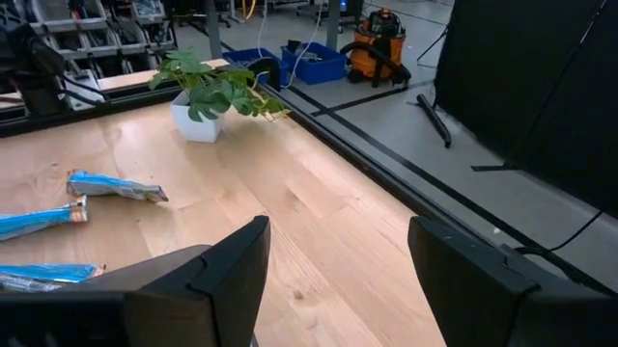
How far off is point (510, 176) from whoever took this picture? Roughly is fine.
Approx. 71 in
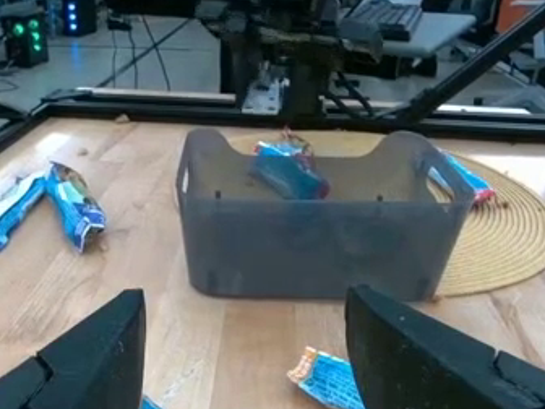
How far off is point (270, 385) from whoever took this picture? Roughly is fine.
Approx. 12 in
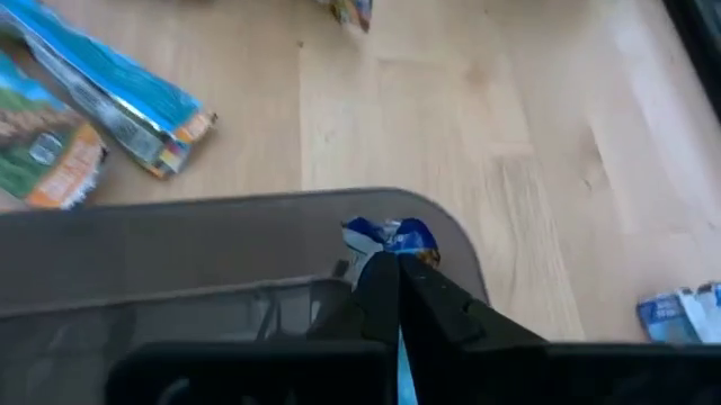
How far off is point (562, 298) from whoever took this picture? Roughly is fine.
Approx. 7 in
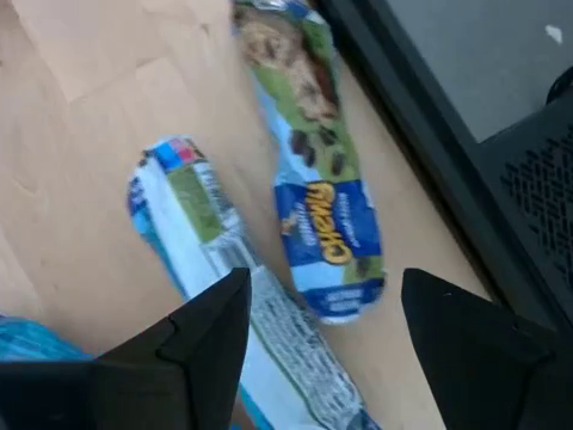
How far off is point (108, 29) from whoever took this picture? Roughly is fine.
Approx. 6 in
